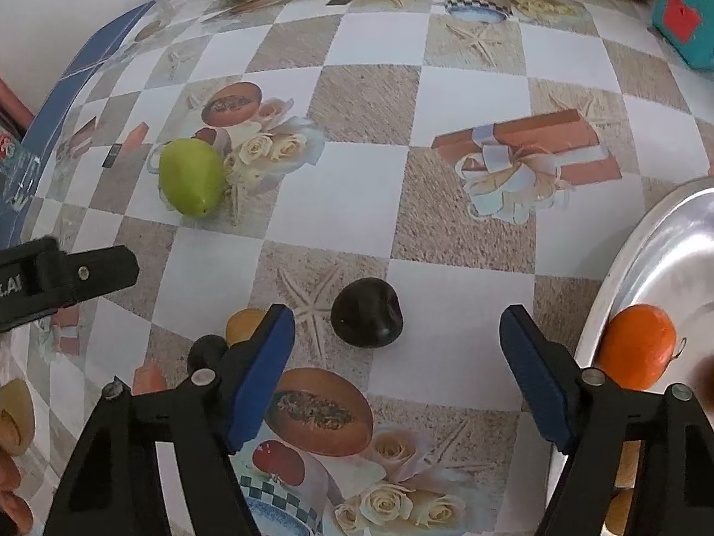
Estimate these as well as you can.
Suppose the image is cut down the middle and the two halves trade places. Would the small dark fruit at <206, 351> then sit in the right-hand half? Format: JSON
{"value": "yes"}

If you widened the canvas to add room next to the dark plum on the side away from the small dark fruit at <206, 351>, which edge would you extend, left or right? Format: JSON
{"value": "right"}

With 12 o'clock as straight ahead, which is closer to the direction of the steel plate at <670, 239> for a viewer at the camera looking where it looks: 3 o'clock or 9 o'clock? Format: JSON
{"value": "3 o'clock"}

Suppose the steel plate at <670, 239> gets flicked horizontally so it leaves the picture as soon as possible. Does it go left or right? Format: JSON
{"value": "right"}

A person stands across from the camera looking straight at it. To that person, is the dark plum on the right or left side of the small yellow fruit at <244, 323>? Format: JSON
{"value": "left"}

